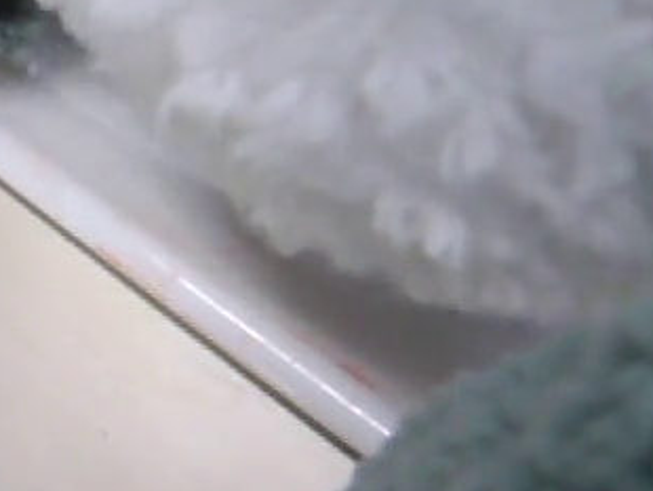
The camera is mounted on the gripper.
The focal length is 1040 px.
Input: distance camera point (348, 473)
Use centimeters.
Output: Depth: 15.1 cm.
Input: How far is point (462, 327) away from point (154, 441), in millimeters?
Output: I'd say 50 mm.
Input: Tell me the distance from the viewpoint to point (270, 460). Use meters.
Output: 0.155 m, roughly.
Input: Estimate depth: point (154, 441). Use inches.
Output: Roughly 6.3 in from the viewpoint.
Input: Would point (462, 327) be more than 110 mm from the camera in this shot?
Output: Yes.
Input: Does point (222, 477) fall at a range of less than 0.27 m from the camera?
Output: Yes.
